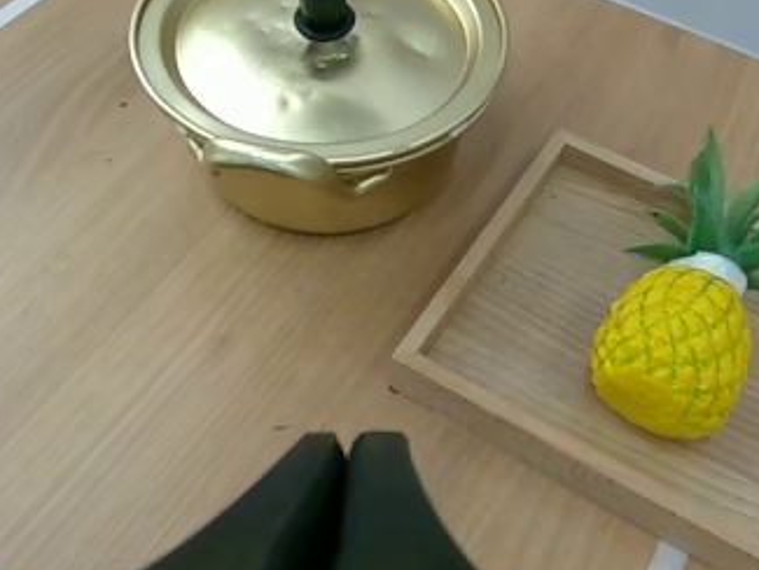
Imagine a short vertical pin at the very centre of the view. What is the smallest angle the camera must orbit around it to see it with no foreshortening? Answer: approximately 55°
